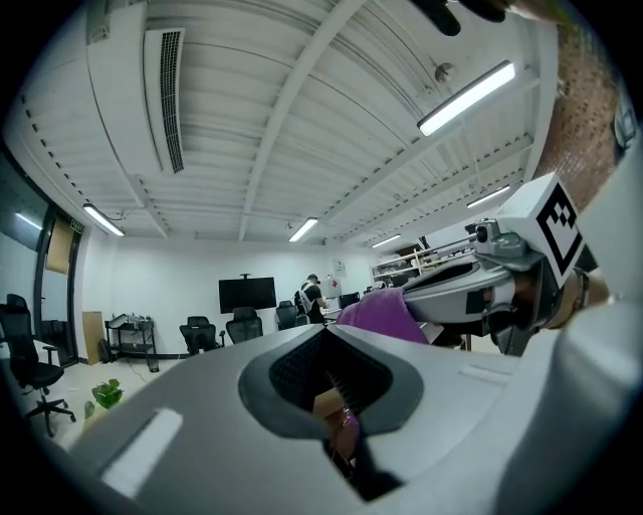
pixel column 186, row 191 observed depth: 2.08 metres.
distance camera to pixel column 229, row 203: 2.64 metres.
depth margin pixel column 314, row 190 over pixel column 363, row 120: 1.17 metres.
